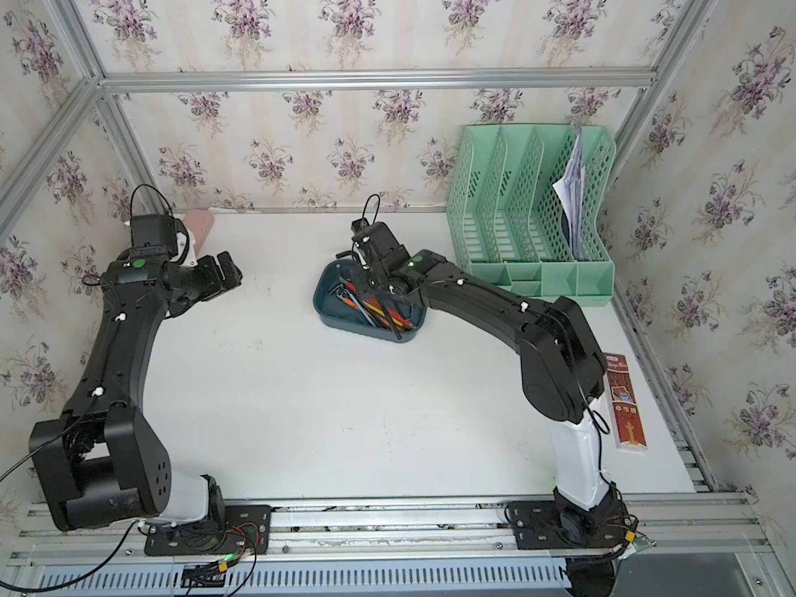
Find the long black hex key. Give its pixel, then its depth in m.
(358, 303), 1.016 m
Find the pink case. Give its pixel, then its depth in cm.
(198, 220), 117.7 cm
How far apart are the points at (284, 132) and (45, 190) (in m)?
0.51
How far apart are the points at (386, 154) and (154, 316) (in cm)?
76.1
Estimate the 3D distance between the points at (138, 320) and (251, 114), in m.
0.68
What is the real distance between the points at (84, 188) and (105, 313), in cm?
55.1
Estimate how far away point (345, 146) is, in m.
1.13
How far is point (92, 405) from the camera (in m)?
0.43
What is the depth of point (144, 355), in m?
0.56
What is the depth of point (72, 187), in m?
0.91
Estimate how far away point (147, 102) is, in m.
1.02
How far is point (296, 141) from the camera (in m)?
1.11
